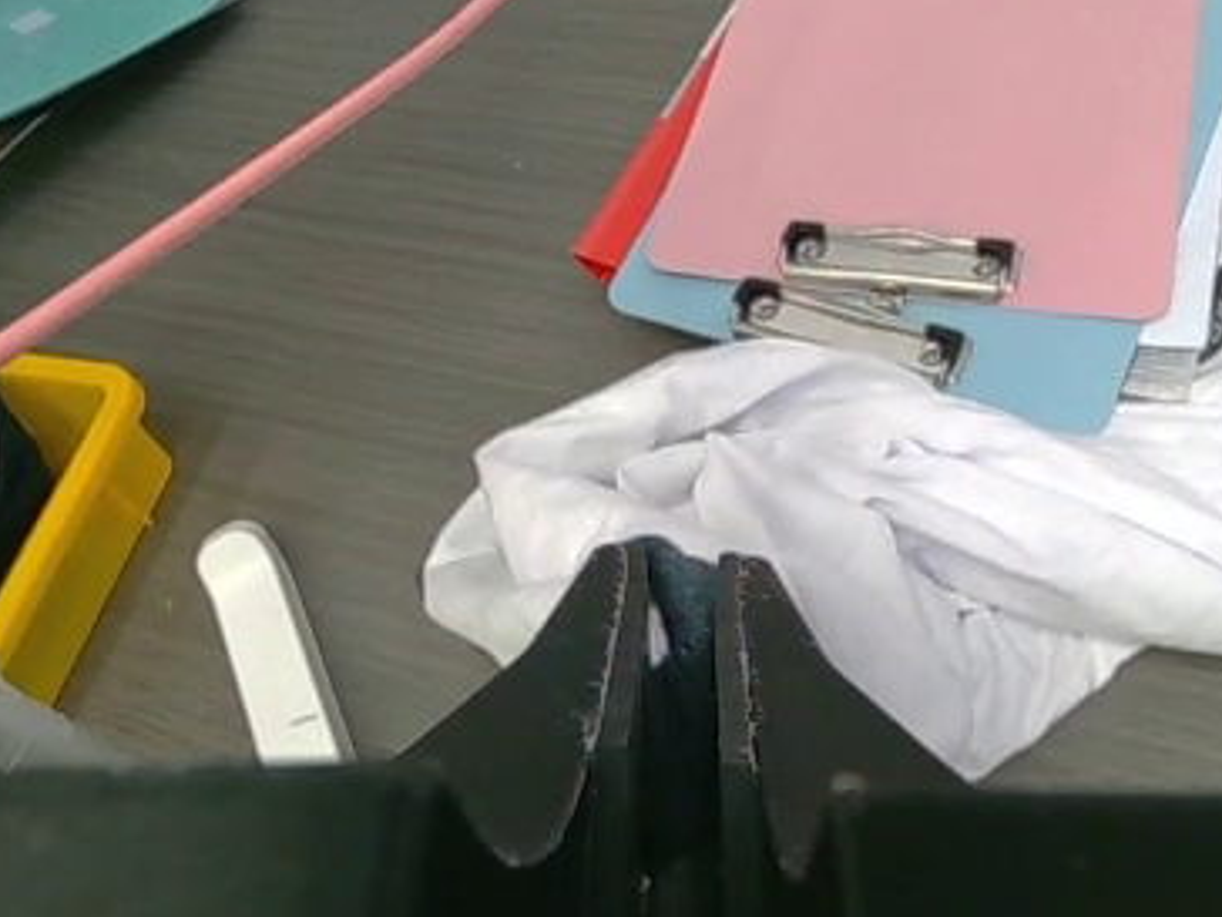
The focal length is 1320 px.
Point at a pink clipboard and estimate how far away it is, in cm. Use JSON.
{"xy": [958, 52], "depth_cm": 60.6}
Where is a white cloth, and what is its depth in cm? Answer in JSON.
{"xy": [981, 562], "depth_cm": 46.1}
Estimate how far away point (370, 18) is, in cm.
74.9
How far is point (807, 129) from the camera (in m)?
0.598
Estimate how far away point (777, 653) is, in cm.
10.7
